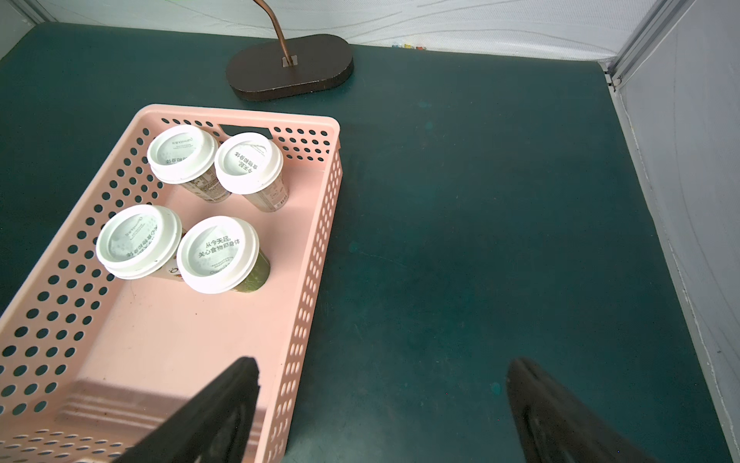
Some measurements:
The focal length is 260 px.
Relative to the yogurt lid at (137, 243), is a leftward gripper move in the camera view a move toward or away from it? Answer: toward
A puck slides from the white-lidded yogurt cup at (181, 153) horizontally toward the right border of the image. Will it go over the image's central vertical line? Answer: yes
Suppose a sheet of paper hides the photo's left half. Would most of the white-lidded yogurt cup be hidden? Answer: yes
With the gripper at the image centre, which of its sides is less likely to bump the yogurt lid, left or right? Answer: right
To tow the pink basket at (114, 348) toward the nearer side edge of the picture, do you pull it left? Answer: yes
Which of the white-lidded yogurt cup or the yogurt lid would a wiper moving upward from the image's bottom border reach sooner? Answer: the yogurt lid
